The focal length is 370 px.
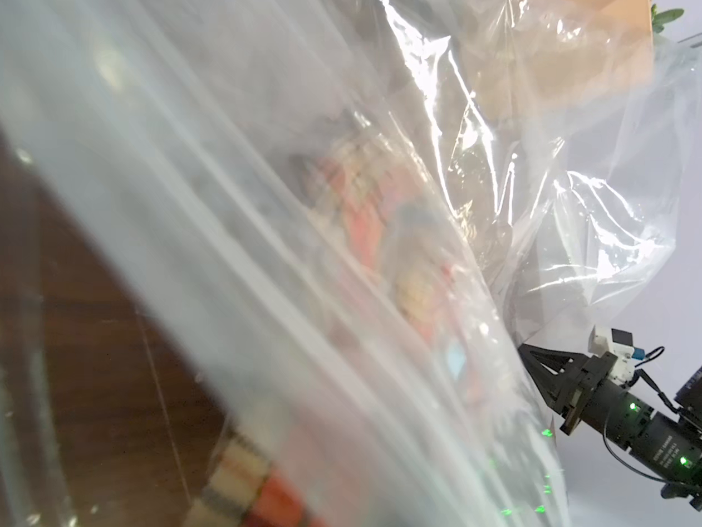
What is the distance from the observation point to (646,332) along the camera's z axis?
1.996 feet

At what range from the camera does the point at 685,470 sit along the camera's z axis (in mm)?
357

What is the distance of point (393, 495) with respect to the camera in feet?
0.52

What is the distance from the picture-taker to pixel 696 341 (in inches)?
22.29

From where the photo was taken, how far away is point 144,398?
0.13 metres

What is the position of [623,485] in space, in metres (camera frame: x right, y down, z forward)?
(0.438, 0.332, 0.597)

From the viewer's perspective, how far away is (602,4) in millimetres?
318

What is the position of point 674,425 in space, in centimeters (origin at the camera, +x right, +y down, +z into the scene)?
(32.9, 15.4, 37.5)

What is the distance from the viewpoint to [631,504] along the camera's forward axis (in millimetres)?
590

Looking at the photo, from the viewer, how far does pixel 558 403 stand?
0.43m

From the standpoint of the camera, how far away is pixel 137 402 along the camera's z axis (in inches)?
5.13
